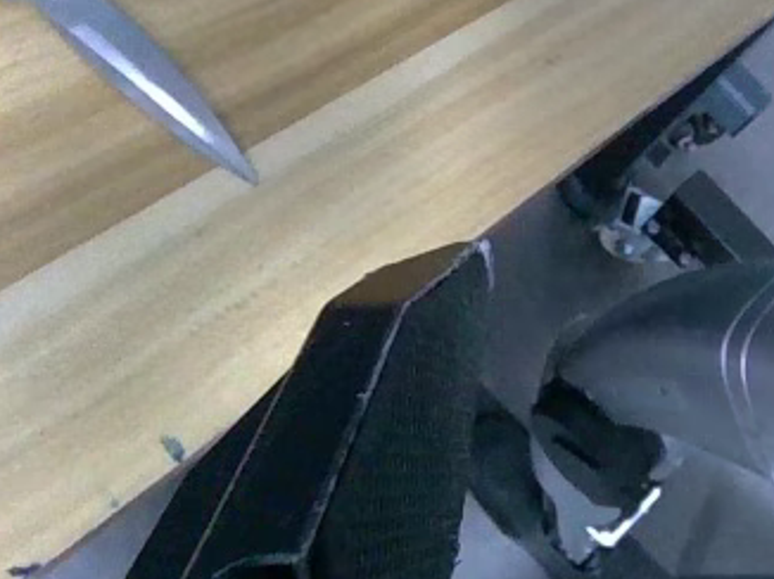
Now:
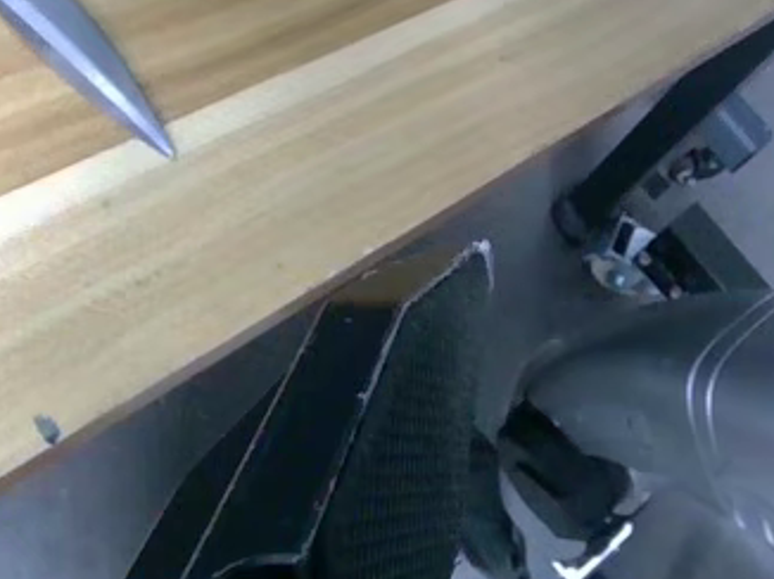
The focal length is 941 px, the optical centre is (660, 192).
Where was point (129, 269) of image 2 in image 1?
[227, 292]
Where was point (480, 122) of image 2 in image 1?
[534, 126]
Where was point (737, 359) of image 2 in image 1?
[767, 327]
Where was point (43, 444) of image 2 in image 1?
[172, 463]
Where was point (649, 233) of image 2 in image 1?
[656, 202]
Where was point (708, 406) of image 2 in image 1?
[743, 373]
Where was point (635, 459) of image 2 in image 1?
[669, 426]
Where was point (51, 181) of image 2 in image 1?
[145, 213]
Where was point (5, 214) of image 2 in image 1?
[108, 247]
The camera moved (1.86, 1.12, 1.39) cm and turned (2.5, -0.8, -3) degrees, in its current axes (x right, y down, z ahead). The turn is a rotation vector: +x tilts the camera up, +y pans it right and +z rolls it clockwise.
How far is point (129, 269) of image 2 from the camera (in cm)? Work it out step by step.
Same point in image 1: (227, 292)
Lens distortion: small
Without the rotation = (227, 292) rotated by (-2.5, 0.8, 3) degrees = (235, 310)
Parallax in x = 235 − 129 = 106 px
Pixels from centre = 235 − 660 = -425 px
Depth = (focal length × move right − pixels from centre × move ahead) ÷ parallax = (941 × 1.86 − (-425) × 1.39) ÷ 106 = (1750.26 − (-590.75)) ÷ 106 = 2341.01 ÷ 106 = 22.1 cm
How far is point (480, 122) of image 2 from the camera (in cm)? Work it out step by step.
Same point in image 1: (534, 126)
Lens distortion: small
Without the rotation = (534, 126) rotated by (-2.5, 0.8, 3) degrees = (550, 161)
Parallax in x = 550 − 480 = 70 px
Pixels from centre = 550 − 660 = -110 px
Depth = (focal length × move right − pixels from centre × move ahead) ÷ parallax = (941 × 1.86 − (-110) × 1.39) ÷ 70 = (1750.26 − (-152.9)) ÷ 70 = 1903.16 ÷ 70 = 27.2 cm
